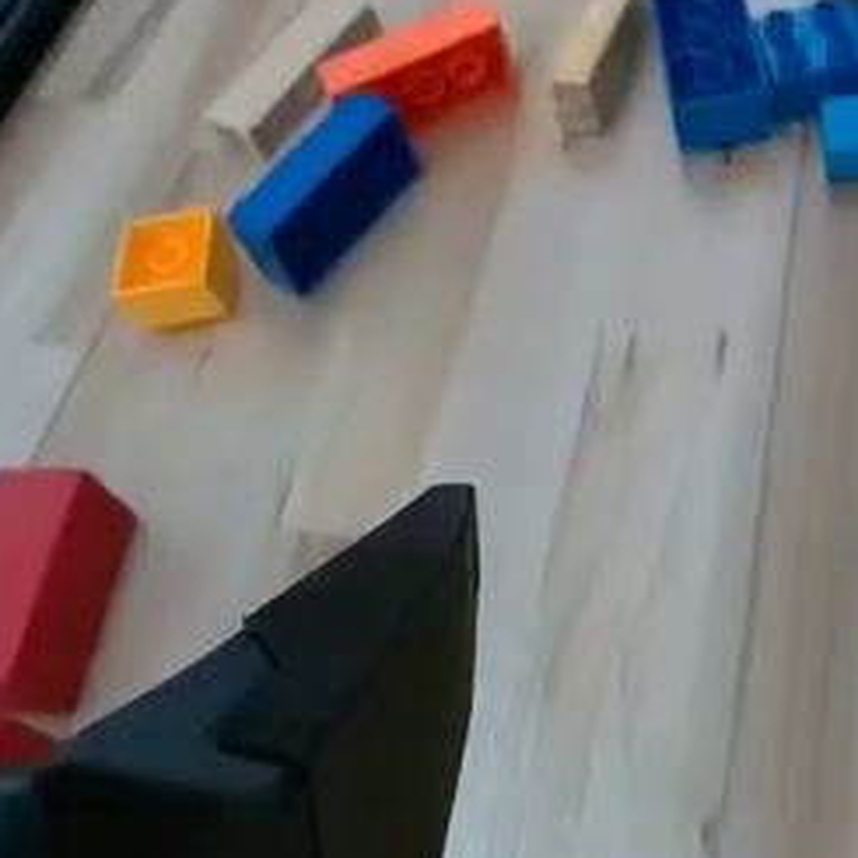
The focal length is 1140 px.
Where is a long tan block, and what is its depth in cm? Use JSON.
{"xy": [597, 64], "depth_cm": 38.1}
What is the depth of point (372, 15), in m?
0.44
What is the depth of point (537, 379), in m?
0.34
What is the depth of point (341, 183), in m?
0.37
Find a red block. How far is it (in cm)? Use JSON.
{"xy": [43, 558], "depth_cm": 30.4}
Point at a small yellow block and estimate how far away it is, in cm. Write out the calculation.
Pixel: (176, 250)
Endpoints: (117, 267), (236, 267)
Size in the image = 236 - 117 = 119 px
Real size ≈ 3.8 cm
Distance from the camera = focal length · real size / size in the image = 1140 · 3.8 / 119 = 36.4 cm
